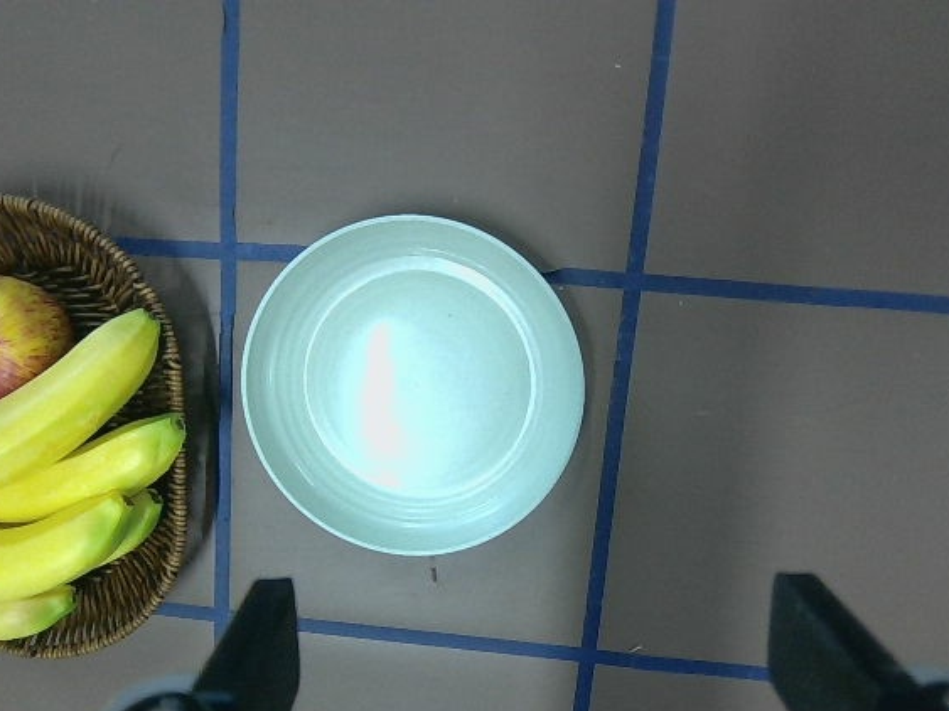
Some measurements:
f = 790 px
How far forward along the tool axis does the plate at (415,383) sit relative to the gripper's fingertips?
31.1 cm
Is the plate at (415,383) left or right of the robot hand?
left
